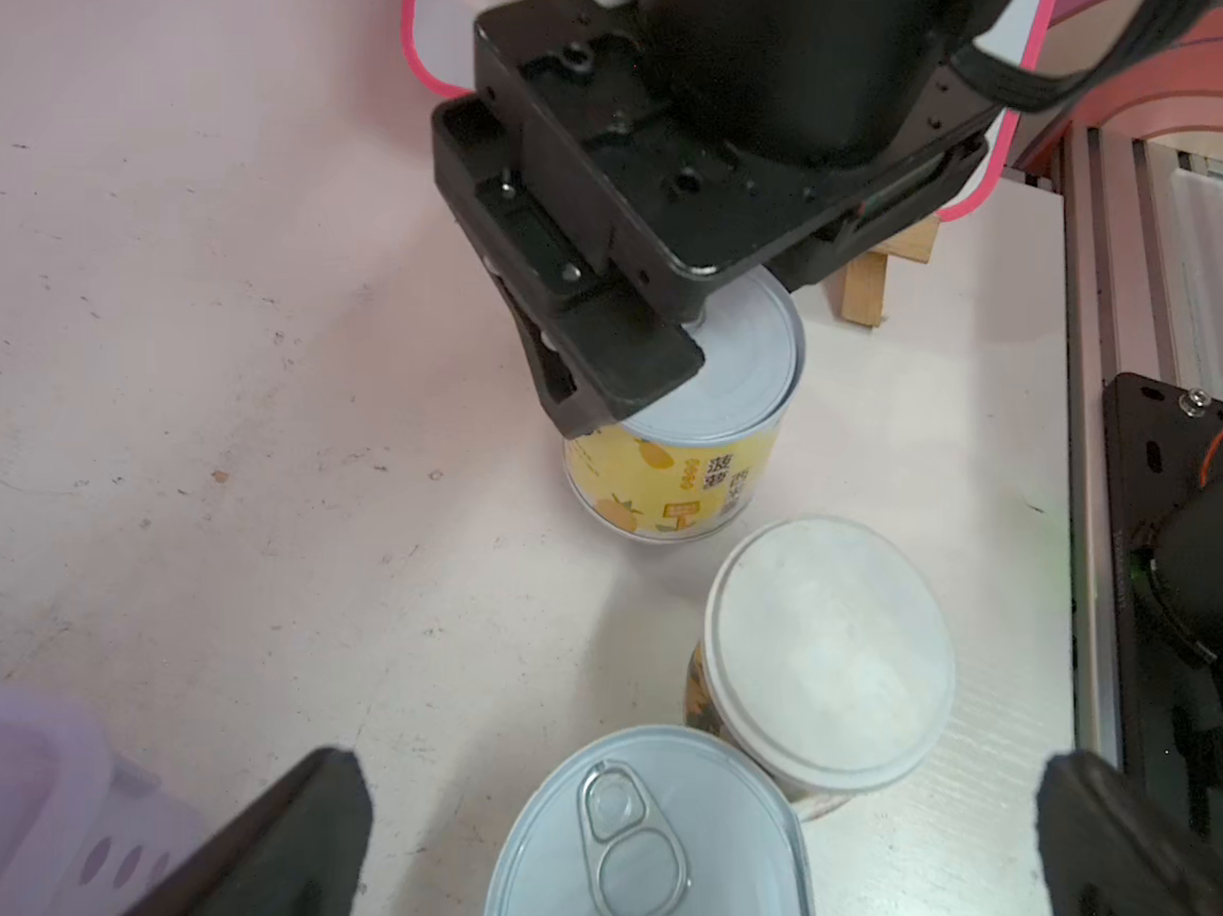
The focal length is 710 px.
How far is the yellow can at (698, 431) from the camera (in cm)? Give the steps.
Actual size ≈ 8.6 cm
Edges: (603, 521), (804, 332)
Apparent size = sqrt((804 - 603)^2 + (521 - 332)^2) = 276 px
Distance from the camera = focal length * actual size / apparent size = 710 * 8.6 / 276 = 22.1 cm
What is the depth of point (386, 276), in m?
0.326
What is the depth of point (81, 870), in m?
0.144
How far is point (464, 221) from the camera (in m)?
0.138
